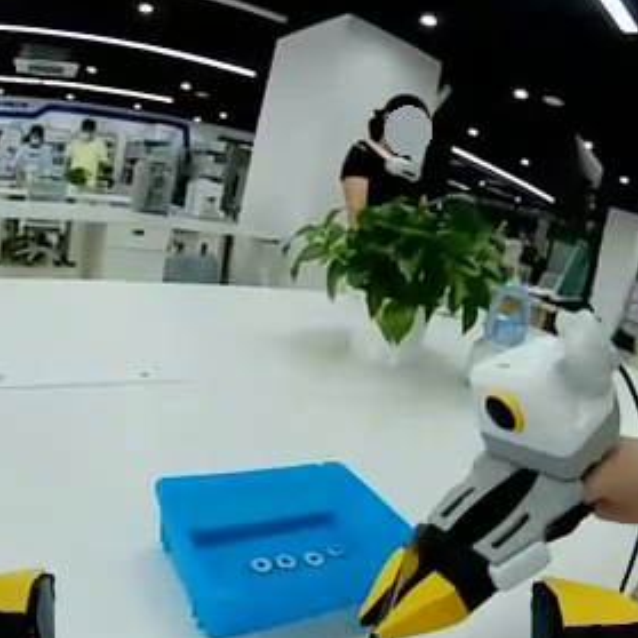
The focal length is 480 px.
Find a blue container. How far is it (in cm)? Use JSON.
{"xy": [275, 545], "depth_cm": 36.5}
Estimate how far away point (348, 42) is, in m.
2.721
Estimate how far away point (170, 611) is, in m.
0.279
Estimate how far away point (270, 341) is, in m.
0.893
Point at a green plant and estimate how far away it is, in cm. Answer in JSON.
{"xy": [421, 257], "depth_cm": 74.9}
